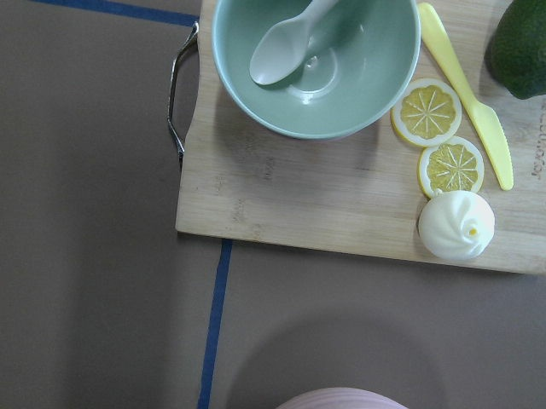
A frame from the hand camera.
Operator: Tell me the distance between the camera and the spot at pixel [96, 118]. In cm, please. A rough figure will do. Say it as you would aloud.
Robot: thirty-three centimetres
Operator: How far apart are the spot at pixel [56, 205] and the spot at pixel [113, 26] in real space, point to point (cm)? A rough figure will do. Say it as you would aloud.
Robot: sixteen centimetres
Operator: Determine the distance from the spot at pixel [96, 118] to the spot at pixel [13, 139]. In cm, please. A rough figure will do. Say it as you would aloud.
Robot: seven centimetres
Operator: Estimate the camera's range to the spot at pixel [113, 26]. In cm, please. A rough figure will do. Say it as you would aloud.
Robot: thirty-three centimetres
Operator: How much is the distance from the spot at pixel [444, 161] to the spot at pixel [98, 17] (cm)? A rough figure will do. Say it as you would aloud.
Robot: thirty-two centimetres
